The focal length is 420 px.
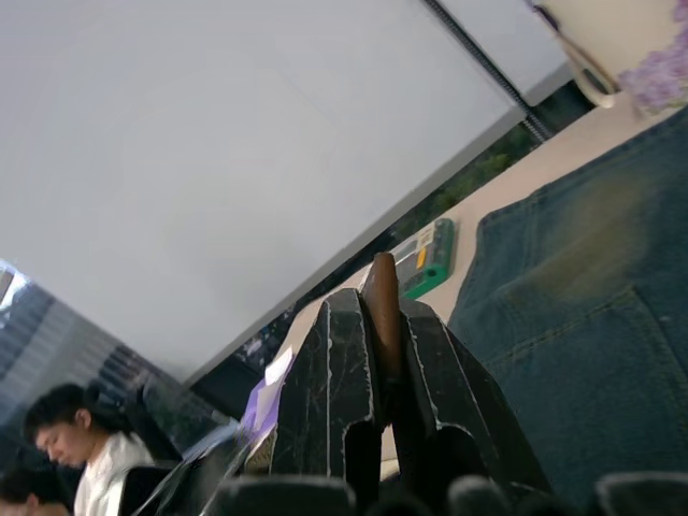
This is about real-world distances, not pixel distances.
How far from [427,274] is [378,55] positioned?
37.7 centimetres

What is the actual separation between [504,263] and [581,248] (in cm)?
8.2

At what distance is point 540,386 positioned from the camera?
11.06 inches

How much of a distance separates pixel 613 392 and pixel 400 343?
0.22m

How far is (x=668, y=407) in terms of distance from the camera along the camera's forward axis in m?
0.21

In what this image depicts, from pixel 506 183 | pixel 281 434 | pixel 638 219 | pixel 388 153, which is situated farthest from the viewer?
pixel 388 153

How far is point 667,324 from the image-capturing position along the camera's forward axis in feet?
0.77

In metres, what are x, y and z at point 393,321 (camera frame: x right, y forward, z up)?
(0.009, 0.078, -0.012)

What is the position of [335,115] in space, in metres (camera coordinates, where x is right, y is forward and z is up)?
(-0.017, 0.749, 0.252)

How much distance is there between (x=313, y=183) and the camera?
32.86 inches

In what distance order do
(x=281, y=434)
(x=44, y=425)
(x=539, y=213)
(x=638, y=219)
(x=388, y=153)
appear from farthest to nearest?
(x=44, y=425), (x=388, y=153), (x=539, y=213), (x=638, y=219), (x=281, y=434)

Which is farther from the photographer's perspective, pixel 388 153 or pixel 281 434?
pixel 388 153

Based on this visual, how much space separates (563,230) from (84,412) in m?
1.38

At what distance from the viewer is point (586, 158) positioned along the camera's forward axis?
0.42m

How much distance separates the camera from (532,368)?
29.6 cm

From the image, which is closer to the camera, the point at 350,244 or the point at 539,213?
the point at 539,213

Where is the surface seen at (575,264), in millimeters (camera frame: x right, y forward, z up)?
(181, 329, -6)

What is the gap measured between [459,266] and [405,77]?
343 mm

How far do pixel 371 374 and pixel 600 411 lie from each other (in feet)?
0.76

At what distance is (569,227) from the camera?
0.37m

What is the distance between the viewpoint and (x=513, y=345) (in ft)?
1.07

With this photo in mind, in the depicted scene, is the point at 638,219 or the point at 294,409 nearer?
the point at 294,409

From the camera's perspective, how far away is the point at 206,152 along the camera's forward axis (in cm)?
87.8
